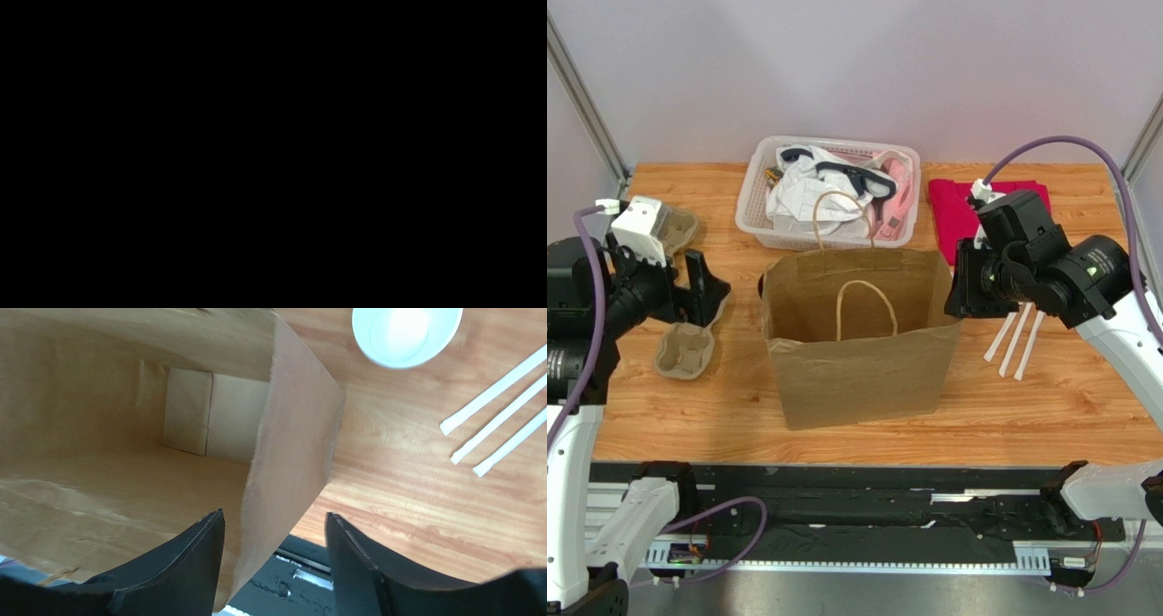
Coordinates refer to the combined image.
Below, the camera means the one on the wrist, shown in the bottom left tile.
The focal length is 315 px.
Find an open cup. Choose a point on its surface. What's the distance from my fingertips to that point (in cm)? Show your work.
Where the fingertips would meet: at (275, 518), depth ≈ 14.9 cm
Open cup: at (407, 333), depth ≈ 27.0 cm
Ahead = object depth - fingertip depth = 27.0 - 14.9 = 12.1 cm
Right of the fingertips ≈ 11.4 cm
Down from the fingertips ≈ -14.6 cm
Distance = √(ahead² + right² + down²) = √(12.1² + 11.4² + (-14.6)²) = 22.1 cm
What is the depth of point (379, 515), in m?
0.415
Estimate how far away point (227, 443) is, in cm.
45.7
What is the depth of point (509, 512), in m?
0.369
